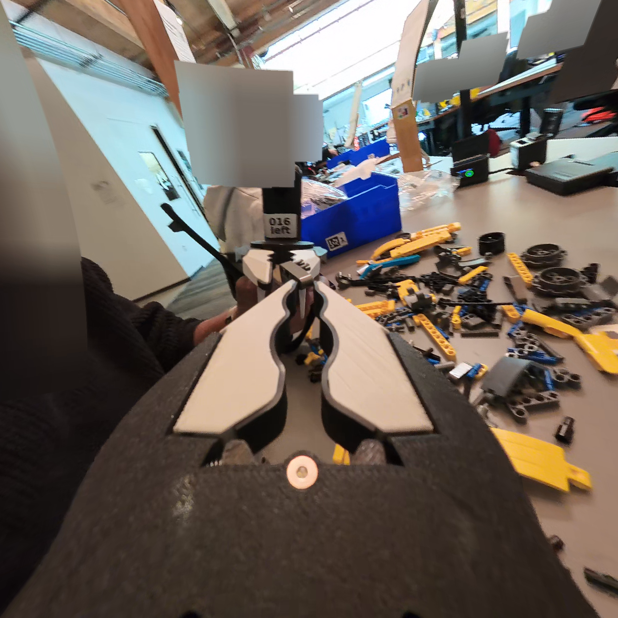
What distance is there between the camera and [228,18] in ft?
13.223

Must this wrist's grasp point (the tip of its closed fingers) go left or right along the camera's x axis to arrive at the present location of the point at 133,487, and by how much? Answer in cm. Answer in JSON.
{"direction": "left", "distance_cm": 3.6}

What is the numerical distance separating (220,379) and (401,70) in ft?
5.011

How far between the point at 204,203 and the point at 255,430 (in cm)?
101.8

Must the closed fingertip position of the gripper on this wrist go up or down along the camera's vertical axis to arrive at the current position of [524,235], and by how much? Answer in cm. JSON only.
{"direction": "up", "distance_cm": 8.6}

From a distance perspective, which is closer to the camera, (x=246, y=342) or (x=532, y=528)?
(x=532, y=528)

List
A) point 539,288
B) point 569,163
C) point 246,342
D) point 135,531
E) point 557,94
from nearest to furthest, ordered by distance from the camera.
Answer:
point 135,531, point 246,342, point 539,288, point 557,94, point 569,163

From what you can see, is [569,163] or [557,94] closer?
[557,94]

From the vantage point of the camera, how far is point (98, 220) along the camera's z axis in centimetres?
350.8

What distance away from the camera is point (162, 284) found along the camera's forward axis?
4109mm

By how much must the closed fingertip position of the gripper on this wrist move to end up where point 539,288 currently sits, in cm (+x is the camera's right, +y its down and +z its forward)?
(22.6, -0.6, 10.1)

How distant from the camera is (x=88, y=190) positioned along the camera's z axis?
3.346 meters

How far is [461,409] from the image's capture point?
69mm

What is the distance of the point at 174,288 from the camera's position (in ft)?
13.948

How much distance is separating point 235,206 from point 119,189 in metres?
3.576

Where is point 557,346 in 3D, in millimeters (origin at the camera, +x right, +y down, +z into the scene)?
(202, 31, 210)

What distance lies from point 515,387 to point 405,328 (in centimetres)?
12.0

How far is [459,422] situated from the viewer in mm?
66

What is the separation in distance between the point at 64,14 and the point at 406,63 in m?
4.542

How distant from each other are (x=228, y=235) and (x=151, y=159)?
437.2cm

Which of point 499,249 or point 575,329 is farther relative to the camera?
point 499,249

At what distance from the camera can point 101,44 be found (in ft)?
12.038

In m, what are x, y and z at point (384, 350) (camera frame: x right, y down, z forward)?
(0.026, 0.014, 0.088)

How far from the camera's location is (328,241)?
545mm

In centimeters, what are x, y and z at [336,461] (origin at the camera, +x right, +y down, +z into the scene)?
(2.1, 11.6, 19.6)

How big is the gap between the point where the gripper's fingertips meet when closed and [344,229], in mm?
412

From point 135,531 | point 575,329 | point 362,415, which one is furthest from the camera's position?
point 575,329
